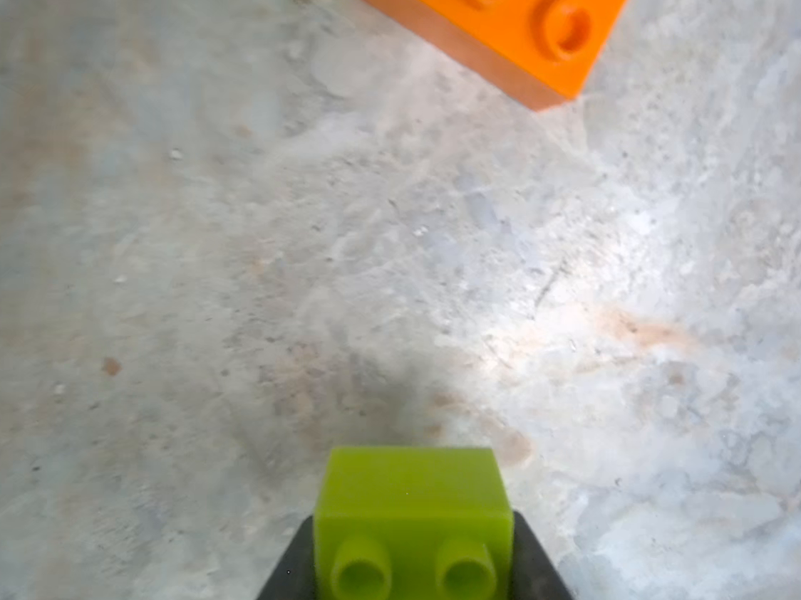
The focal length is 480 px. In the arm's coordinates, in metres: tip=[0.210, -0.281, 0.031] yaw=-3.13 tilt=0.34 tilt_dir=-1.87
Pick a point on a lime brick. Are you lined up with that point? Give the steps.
Lime brick: at (412, 557)
Where the gripper would land: (416, 528)
Gap right in the picture ~ -0.003 m
Gap up in the picture ~ 0.010 m (measured in the arm's xy plane; from this camera angle, the point appears below the landing spot)
Picture right, in the arm's axes = (cos(yaw), sin(yaw)) = (cos(-3.13), sin(-3.13)) = (-1.000, -0.012)
Picture up, in the arm's axes = (-sin(yaw), cos(yaw)) = (0.012, -1.000)
Move = gap right * picture right + gap up * picture up = -0.003 * (-1.000, -0.012) + 0.010 * (0.012, -1.000) = (0.003, -0.010) m
Target = tip + move = (0.210, -0.281) + (0.003, -0.010) = (0.213, -0.291) m
Distance to move = sqrt(0.003**2 + (-0.010)**2) = 0.010 m
Lined up (within 0.02 m)? 0.010 < 0.02, so yes
